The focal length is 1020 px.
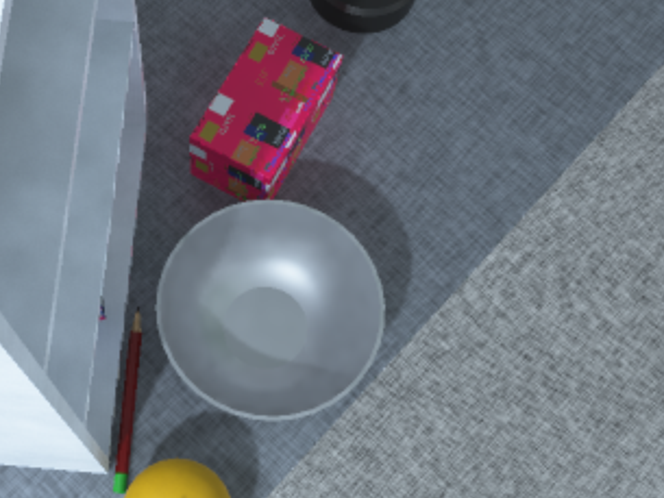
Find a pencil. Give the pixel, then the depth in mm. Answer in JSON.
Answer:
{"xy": [127, 407], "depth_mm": 720}

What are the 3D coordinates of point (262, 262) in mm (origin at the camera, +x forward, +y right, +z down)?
(764, -52, 10)

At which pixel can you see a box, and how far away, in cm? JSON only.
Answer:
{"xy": [264, 114], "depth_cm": 73.9}

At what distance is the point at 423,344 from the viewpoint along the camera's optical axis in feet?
5.52

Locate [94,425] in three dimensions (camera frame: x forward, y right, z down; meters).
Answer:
(0.713, -0.169, 0.126)

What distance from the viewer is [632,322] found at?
1.74m

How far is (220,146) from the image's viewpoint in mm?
727

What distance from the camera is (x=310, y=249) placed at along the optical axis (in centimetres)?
75.5

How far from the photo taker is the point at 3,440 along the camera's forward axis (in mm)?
571

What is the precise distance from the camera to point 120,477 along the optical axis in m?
0.70

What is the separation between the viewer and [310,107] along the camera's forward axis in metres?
0.74

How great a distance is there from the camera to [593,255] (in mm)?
1767

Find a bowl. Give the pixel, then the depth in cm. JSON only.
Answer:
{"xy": [271, 309], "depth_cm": 76.1}
